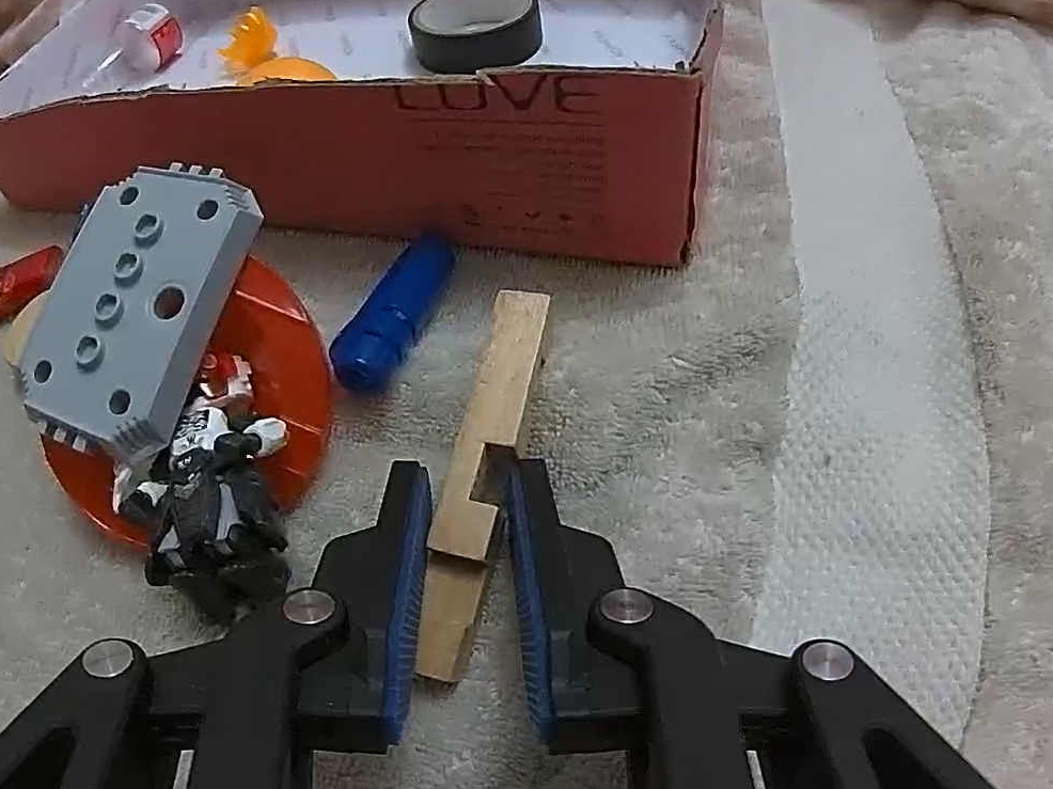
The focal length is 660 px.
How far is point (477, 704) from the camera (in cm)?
9.9
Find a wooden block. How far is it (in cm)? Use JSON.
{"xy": [492, 426], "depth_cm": 12.0}
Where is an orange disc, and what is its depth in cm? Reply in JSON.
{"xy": [261, 325], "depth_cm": 13.3}
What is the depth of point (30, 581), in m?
0.127
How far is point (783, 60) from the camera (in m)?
0.200
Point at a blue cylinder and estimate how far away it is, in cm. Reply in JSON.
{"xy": [392, 320], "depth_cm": 13.9}
